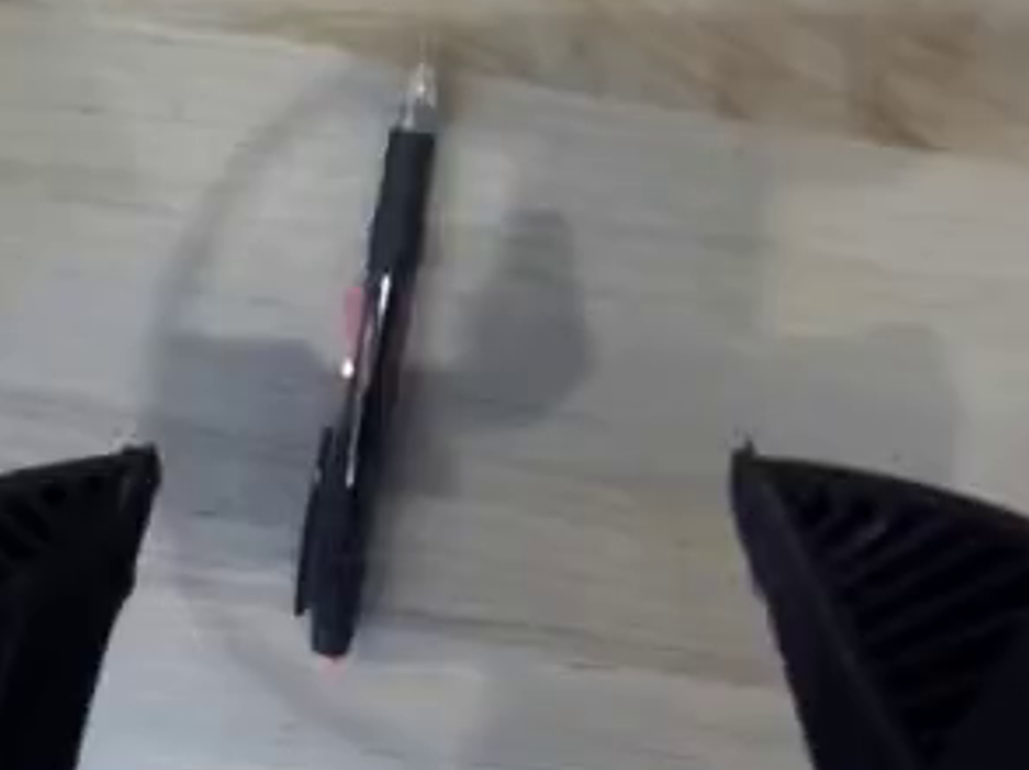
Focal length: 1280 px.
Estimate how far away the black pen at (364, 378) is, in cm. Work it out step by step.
Physical size ≈ 14.2 cm
Edges: (316, 654), (420, 65)
Size in pixels = √((420 - 316)² + (654 - 65)²) = 598 px
Depth = focal length × physical size / size in pixels = 1280 × 14.2 / 598 = 30.4 cm
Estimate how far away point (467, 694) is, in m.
0.32
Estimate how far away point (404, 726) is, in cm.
32.0
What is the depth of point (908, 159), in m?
0.30
